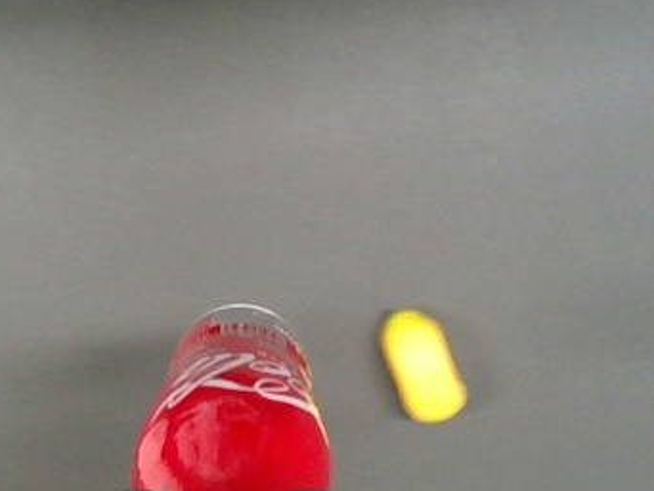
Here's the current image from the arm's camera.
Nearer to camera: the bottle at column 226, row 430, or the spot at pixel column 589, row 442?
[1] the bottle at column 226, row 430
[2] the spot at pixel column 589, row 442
[1] the bottle at column 226, row 430
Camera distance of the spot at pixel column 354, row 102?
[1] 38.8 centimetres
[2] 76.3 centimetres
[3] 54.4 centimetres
[3] 54.4 centimetres
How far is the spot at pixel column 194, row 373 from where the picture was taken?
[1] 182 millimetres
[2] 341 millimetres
[1] 182 millimetres
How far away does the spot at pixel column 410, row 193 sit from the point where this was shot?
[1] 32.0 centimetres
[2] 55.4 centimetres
[2] 55.4 centimetres
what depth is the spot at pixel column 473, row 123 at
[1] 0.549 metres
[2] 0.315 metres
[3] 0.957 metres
[1] 0.549 metres
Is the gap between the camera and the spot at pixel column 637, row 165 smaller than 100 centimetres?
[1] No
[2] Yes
[2] Yes
